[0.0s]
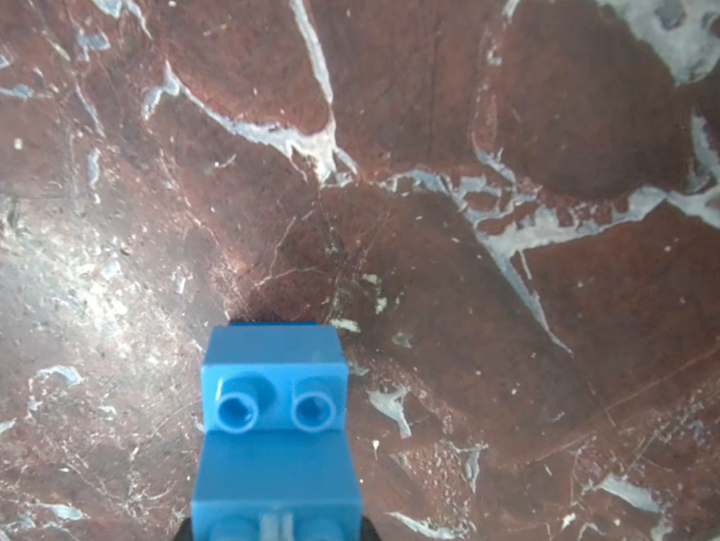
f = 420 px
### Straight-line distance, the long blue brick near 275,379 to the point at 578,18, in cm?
around 12.7 centimeters

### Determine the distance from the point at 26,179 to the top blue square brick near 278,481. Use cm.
around 11.6 centimeters

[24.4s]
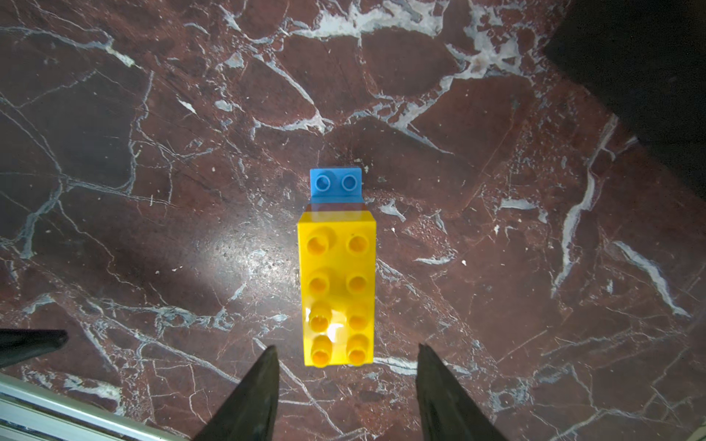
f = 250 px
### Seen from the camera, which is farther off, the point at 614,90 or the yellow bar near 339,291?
the point at 614,90

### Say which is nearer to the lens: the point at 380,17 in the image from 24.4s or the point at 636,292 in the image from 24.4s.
the point at 380,17 in the image from 24.4s

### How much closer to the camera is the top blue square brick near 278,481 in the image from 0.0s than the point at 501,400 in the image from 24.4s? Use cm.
19.6 centimeters

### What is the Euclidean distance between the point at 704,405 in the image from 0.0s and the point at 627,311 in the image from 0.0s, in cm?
around 5.6 centimeters

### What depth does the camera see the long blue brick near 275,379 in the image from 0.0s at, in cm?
around 8.7 centimeters

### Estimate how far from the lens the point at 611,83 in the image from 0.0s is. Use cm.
around 14.5 centimeters

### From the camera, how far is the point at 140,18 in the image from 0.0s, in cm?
around 11.1 centimeters

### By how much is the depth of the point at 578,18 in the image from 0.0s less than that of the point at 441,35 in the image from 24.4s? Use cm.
5.2 centimeters

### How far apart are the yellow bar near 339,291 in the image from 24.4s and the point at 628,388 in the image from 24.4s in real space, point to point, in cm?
around 39.5 centimeters

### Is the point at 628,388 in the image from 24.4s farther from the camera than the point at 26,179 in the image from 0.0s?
yes

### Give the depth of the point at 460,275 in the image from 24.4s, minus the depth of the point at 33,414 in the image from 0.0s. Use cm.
10.2 centimeters

